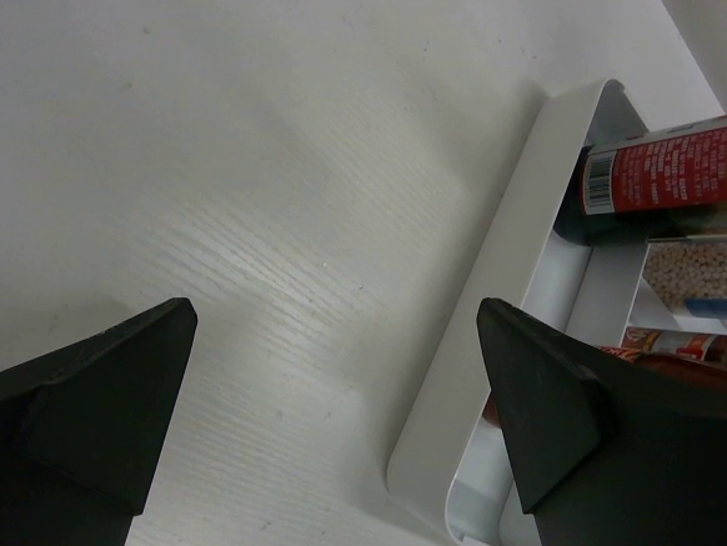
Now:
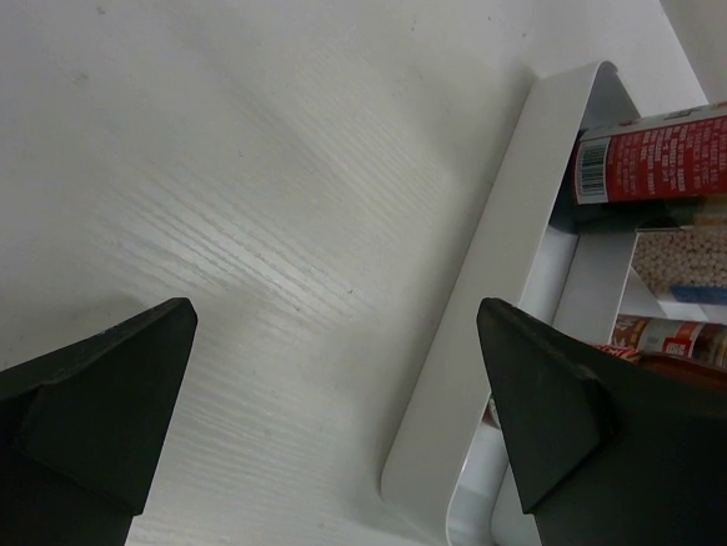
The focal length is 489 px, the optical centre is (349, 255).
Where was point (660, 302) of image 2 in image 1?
[675, 316]
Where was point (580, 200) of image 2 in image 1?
[587, 210]
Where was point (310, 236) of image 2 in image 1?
[324, 234]
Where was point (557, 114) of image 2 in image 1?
[564, 128]
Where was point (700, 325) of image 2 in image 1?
[712, 336]
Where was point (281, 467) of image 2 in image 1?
[291, 448]
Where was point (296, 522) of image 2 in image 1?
[303, 503]
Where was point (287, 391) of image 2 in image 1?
[299, 376]
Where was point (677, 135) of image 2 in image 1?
[679, 146]
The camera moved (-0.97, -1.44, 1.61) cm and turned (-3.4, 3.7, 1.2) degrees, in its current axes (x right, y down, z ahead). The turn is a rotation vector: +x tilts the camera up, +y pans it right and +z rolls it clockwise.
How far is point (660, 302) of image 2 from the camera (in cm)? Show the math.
Same point in image 1: (675, 316)
Lens distortion: small
Without the rotation = (675, 316) rotated by (3.4, -3.7, -1.2) degrees = (631, 279)
Disparity in x = 631 − 660 = -29 px
Pixels from centre = 631 − 349 = 282 px
Depth = (focal length × move right − pixels from centre × move ahead) / disparity = (489 × (-0.97) − 282 × 1.61) / (-29) = (-474.33 − 454.02) / (-29) = -928.35 / (-29) = 32.0 cm
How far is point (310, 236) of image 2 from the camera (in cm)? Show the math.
Same point in image 1: (324, 234)
Lens distortion: small
Without the rotation = (324, 234) rotated by (3.4, -3.7, -1.2) degrees = (291, 205)
Disparity in y = 205 − 236 = -31 px
Pixels from centre = 205 − 255 = -50 px
Depth = (focal length × move down − pixels from centre × move ahead) / disparity = (489 × (-1.44) − (-50) × 1.61) / (-31) = (-704.16 − (-80.5)) / (-31) = -623.66 / (-31) = 20.1 cm
